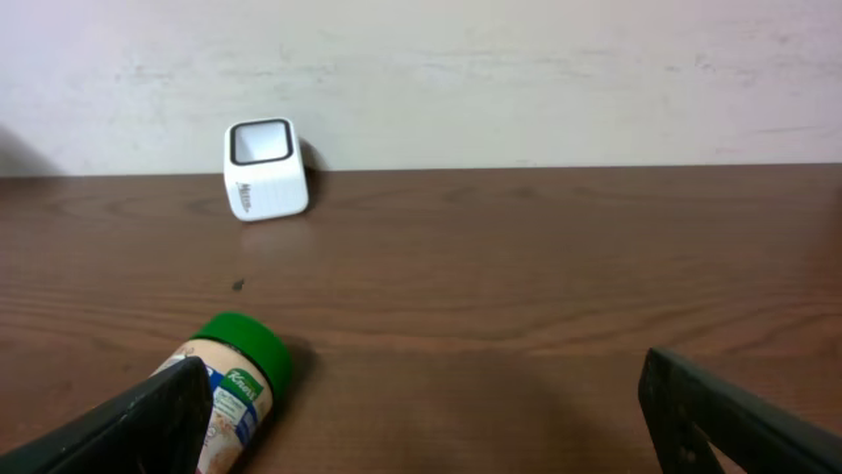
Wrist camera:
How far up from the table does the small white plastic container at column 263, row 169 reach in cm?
8.3 centimeters.
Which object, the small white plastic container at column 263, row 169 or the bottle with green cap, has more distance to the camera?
The small white plastic container.
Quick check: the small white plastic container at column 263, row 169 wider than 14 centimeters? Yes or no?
No.
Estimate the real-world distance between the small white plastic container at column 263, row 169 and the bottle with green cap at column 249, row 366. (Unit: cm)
29.0 centimeters.
